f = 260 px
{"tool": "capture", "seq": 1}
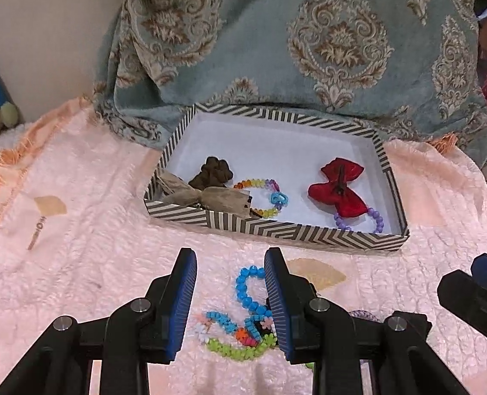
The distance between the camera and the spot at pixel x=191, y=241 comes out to 30 centimetres.
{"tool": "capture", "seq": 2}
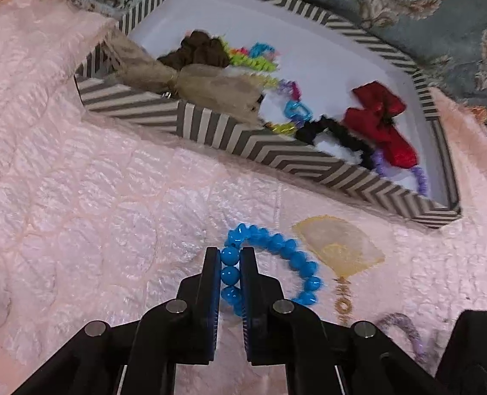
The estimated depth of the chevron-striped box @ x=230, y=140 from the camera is 16 centimetres.
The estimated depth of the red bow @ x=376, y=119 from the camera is 21 centimetres.
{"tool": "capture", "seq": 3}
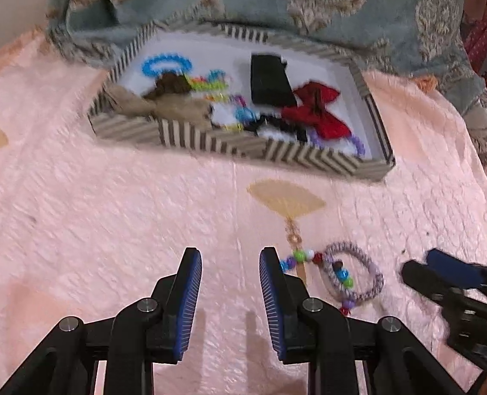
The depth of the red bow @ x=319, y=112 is 29 centimetres.
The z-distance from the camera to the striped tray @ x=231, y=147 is 25 centimetres.
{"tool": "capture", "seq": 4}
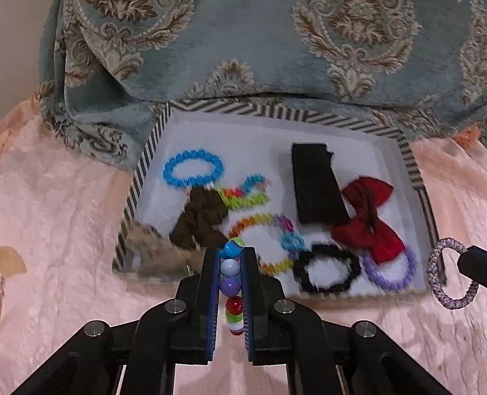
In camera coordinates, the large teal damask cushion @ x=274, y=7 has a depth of 27 centimetres.
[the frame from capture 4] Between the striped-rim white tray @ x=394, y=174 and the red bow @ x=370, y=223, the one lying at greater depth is the striped-rim white tray.
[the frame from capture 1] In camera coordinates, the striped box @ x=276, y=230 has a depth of 30 centimetres.
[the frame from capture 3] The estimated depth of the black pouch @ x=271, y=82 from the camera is 30 centimetres.
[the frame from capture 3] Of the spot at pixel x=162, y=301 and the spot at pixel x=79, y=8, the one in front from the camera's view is the spot at pixel x=162, y=301.
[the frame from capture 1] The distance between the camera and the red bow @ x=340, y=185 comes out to 35 centimetres.
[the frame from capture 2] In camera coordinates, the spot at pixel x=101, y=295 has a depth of 12 centimetres.
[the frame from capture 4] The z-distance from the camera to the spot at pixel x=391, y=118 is 35 centimetres.
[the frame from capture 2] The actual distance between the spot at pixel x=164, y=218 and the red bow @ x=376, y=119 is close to 20 centimetres.
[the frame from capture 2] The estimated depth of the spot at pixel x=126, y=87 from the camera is 14 centimetres.
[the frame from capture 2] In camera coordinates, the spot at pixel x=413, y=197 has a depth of 17 centimetres.
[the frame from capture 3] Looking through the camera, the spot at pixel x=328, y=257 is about 21 centimetres away.
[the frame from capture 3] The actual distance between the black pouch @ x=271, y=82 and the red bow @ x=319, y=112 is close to 7 centimetres.
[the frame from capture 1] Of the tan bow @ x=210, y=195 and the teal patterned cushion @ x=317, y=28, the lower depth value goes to the tan bow.
